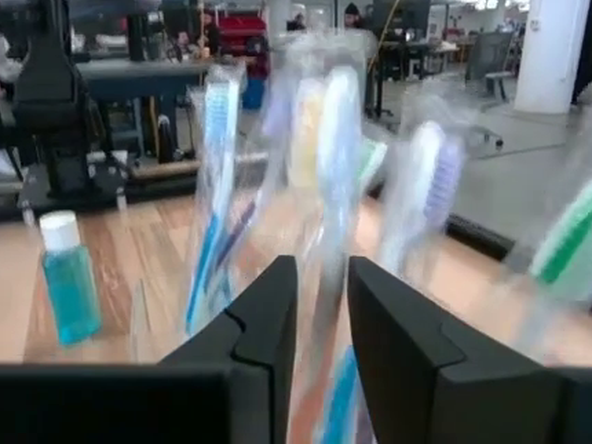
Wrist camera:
Query: Figure out the length of the small blue bottle. Report lengths in mm. Just the number.
Result: 94
Query: Let me know the depth of the toothbrush at (572, 264). Report lengths in mm. Just the number.
Result: 94
Query: what is distance between the toothbrush at (572, 264) and the small blue bottle at (66, 264)
Report lengths in mm. Just the number.
Result: 294
Query: What is the distance between the camera and the small blue bottle (mm)? Just the number.
Result: 302
